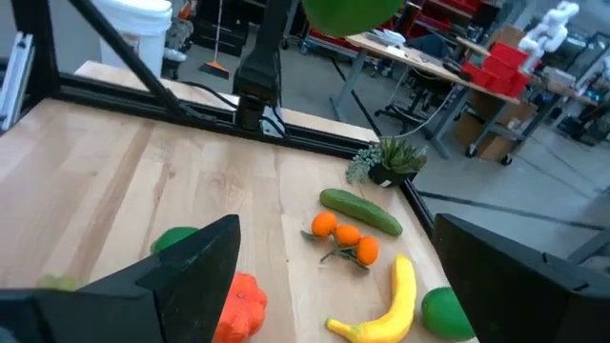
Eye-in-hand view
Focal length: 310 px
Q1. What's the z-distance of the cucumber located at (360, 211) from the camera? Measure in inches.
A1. 21.8 inches.

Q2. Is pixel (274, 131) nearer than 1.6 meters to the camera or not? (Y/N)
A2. Y.

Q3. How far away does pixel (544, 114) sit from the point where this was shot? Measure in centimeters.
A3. 318.0 centimeters.

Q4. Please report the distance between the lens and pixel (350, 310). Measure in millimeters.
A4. 417 millimeters.

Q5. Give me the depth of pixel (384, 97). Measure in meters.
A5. 3.815 meters.

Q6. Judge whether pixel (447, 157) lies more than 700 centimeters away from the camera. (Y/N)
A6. N.

